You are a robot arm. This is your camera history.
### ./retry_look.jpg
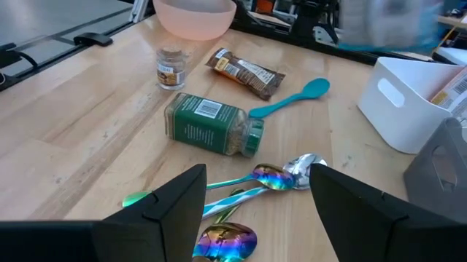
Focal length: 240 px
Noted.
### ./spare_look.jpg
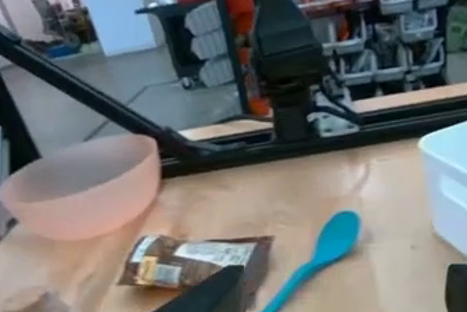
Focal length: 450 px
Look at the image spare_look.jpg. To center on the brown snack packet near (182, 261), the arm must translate left.
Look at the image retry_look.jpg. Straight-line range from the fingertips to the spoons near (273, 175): 13 centimetres.
